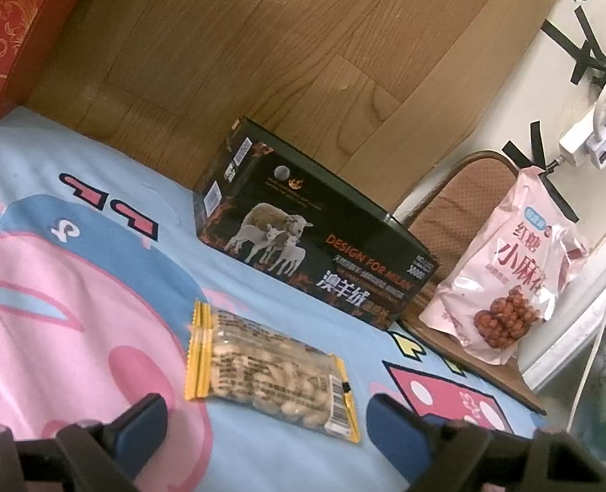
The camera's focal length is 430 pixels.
Camera-to-pixel x=132, y=398 range? Roughly is fine.

144 mm.

Please determine whether pixel x=67, y=69 is closer to the camera than pixel x=555, y=279.

Yes.

Can you see the large pink snack bag?

Yes.

How much distance separates the camera from the wooden headboard seen at x=262, y=27? Roughly is fine.

356 mm.

